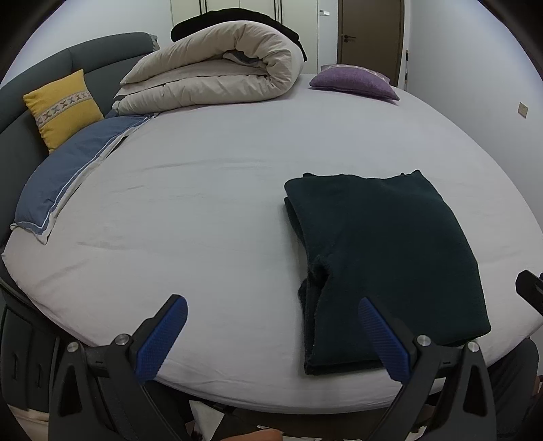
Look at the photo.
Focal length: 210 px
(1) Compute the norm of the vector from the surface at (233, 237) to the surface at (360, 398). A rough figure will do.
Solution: 10 inches
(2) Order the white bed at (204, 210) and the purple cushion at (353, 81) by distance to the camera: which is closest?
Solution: the white bed
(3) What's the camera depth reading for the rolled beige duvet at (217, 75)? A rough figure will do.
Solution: 25 inches
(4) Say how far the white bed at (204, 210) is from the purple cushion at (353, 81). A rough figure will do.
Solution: 37 inches
